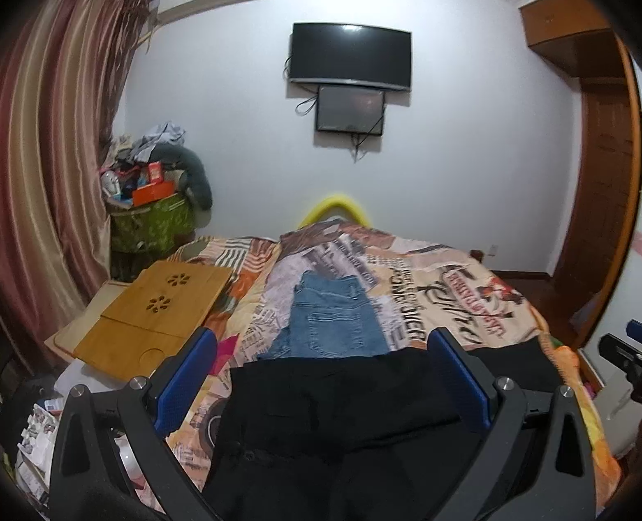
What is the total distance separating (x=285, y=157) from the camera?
1.480m

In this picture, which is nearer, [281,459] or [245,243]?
[281,459]

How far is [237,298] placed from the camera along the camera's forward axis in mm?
824

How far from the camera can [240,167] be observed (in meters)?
1.506

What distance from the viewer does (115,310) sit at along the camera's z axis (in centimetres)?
54.3

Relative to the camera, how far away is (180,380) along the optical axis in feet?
0.255

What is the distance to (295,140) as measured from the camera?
143.0 centimetres

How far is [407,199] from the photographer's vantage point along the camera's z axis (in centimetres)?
156.9

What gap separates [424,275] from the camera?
716 mm

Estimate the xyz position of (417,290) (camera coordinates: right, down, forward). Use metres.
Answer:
(0.271, 0.084, 0.673)

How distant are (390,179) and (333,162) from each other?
0.382 metres

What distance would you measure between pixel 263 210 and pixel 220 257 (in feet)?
2.442

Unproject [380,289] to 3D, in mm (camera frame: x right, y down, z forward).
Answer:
(166, 80, 689)

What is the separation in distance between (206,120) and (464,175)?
1.776 meters

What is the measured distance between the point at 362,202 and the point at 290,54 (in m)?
1.065

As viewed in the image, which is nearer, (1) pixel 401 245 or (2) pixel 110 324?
(2) pixel 110 324

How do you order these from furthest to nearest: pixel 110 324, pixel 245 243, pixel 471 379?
pixel 245 243
pixel 110 324
pixel 471 379
